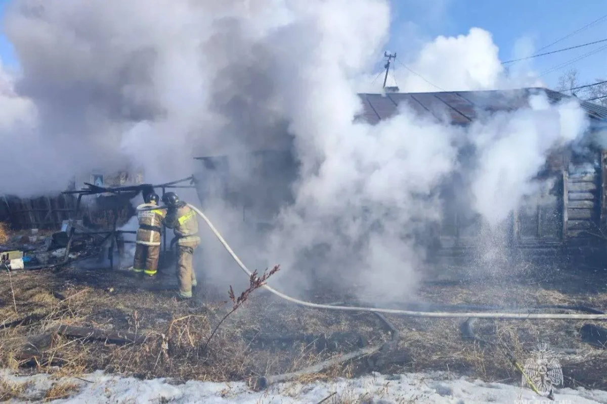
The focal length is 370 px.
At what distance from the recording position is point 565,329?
16.0ft

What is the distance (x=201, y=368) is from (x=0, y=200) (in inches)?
590

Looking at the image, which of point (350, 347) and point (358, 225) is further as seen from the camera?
point (358, 225)

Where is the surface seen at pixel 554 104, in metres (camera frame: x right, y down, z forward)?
(6.29, -2.46, 9.29)

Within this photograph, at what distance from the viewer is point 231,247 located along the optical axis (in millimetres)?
8219

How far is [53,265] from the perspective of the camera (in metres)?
8.58

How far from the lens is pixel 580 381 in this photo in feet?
11.8

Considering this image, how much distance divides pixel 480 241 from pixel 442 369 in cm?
546

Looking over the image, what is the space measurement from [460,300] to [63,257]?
9.16m

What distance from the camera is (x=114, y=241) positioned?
8.85m

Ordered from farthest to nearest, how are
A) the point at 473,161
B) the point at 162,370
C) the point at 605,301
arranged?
1. the point at 473,161
2. the point at 605,301
3. the point at 162,370

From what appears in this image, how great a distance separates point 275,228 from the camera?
7.93m

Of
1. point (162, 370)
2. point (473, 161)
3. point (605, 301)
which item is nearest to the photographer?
point (162, 370)

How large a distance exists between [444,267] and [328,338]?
4717 mm

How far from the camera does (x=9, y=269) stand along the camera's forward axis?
8422 mm

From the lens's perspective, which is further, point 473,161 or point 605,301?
point 473,161

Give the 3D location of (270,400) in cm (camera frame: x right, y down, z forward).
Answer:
(-28, 171, 320)

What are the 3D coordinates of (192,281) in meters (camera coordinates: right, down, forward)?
(-2.02, 1.45, 6.77)

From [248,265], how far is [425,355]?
442 cm

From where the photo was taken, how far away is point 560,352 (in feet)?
13.5

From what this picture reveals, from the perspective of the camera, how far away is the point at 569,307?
5.67m

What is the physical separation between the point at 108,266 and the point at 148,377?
626cm
